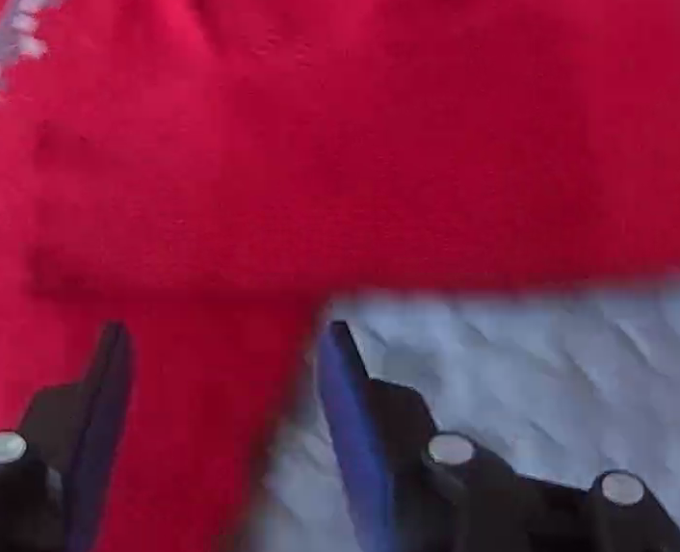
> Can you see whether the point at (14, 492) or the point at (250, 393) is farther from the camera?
point at (250, 393)
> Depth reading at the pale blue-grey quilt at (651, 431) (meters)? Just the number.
0.169
